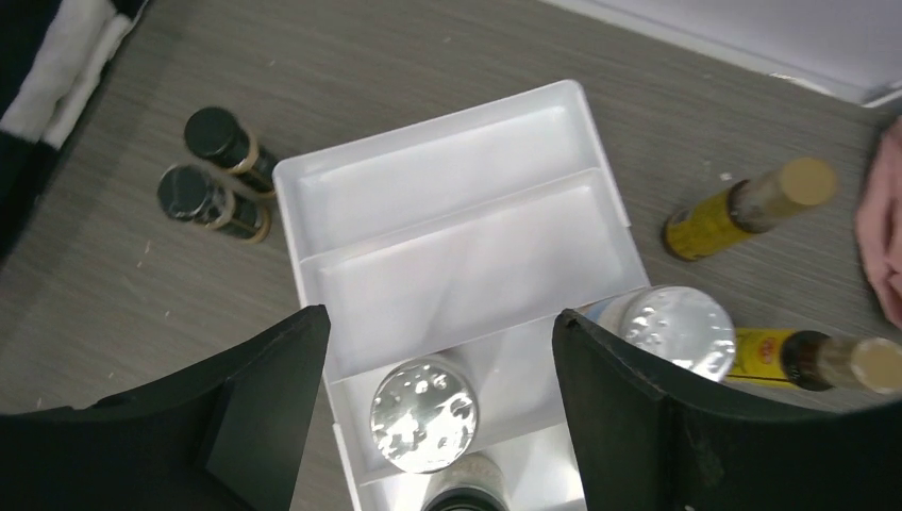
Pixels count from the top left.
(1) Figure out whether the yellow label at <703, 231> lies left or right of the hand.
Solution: right
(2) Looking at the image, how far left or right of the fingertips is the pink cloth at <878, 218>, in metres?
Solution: right: 0.365 metres
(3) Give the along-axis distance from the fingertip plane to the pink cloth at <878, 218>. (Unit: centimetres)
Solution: 18.8 centimetres
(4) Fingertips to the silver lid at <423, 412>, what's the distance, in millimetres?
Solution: 107 millimetres
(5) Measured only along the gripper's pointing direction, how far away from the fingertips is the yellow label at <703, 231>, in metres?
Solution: 0.144 metres
